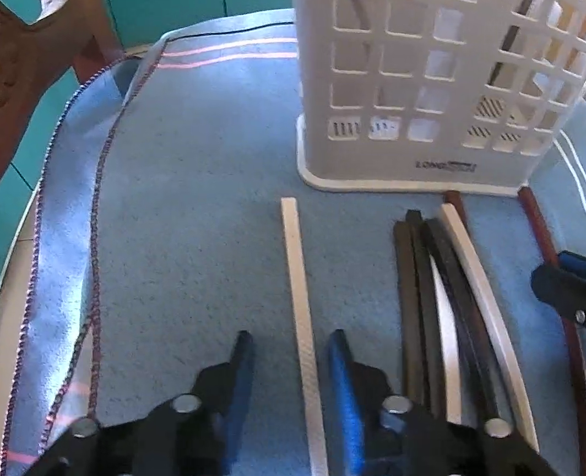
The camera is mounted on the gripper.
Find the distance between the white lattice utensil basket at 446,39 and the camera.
Looks like 0.095 meters.
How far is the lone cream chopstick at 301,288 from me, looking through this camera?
The camera is 0.136 meters from the lone cream chopstick at 301,288.
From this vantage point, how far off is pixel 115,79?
0.207 meters from the camera.
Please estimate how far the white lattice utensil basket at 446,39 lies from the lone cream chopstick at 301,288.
About 0.112 meters.
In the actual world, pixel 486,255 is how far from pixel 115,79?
It's about 0.265 meters.
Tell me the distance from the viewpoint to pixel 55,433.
It's 0.091 meters away.
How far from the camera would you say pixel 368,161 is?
About 0.152 meters.
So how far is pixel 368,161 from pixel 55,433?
I'd say 0.180 meters.
